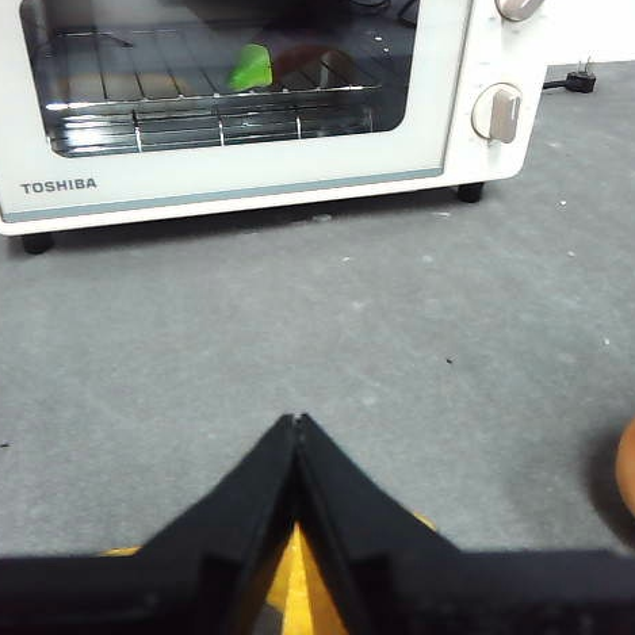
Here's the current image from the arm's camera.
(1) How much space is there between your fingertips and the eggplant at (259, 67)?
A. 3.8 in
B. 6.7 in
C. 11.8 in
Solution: C. 11.8 in
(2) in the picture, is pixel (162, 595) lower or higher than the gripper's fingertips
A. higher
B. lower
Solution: B. lower
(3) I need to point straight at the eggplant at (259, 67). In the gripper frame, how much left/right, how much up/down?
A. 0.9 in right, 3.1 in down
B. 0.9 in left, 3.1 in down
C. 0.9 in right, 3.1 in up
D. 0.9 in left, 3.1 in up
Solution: D. 0.9 in left, 3.1 in up
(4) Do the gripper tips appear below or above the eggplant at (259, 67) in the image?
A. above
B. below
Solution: B. below
